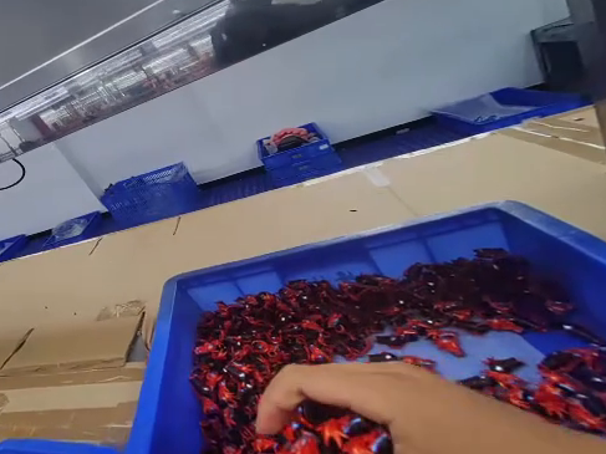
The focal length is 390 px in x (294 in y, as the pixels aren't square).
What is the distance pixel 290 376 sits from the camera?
24.4 centimetres

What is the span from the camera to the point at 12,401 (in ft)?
1.779

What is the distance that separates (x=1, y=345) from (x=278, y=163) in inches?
87.24

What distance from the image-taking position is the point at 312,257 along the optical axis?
0.578 metres

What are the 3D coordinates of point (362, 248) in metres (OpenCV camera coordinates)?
(0.066, 0.034, 0.577)

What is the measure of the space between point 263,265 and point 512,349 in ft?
0.825

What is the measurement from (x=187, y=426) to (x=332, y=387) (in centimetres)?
26.2

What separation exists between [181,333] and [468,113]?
3.584m

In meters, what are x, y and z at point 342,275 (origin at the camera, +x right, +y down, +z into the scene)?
(0.044, 0.084, 0.606)

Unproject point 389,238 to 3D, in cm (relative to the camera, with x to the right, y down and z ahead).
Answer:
(9.3, 1.6, 57.1)

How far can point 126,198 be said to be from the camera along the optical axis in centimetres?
286.5

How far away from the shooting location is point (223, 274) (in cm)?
58.3

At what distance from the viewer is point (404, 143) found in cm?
364.4

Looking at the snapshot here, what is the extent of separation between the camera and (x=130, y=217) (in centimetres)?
276.3

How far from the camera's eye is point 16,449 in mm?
374

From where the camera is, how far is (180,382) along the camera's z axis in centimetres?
44.1

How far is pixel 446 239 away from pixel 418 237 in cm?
3.1
